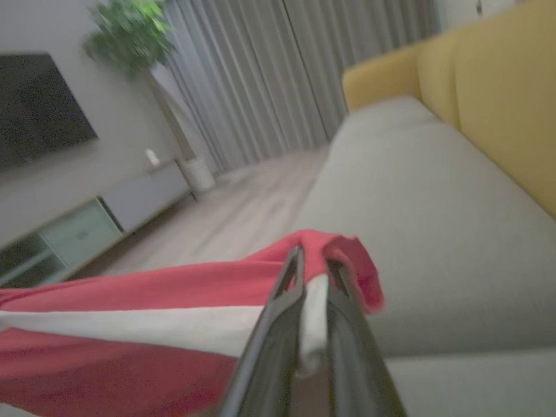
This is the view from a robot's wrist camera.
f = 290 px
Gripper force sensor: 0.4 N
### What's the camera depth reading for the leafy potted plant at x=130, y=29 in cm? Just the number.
287

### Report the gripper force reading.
The gripper force reading is 0.4 N.

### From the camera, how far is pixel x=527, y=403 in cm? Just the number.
20

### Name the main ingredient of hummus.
Chickpeas

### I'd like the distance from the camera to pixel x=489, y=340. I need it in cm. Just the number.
34

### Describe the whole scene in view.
A gripper holds a piece of red and white striped fabric in a living room. A sofa with grey seating and a yellow back runs along the right side. A low cabinet, a dark wall screen, a leafy plant and grey curtains are in the blurry background.

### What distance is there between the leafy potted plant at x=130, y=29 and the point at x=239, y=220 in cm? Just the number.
220

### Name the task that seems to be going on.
Picking up or moving a striped cloth

